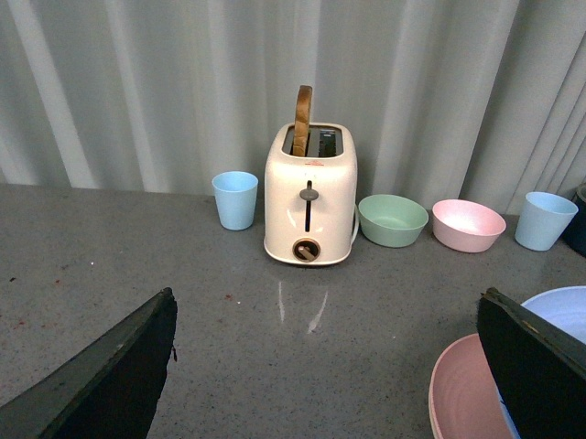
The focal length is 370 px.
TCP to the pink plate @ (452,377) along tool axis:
16 cm
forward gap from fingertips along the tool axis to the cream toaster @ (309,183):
36 cm
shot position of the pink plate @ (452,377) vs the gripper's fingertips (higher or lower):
lower
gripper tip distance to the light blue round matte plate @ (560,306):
33 cm
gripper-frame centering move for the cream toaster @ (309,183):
right 1 cm / down 12 cm
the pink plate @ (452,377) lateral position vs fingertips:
right 15 cm
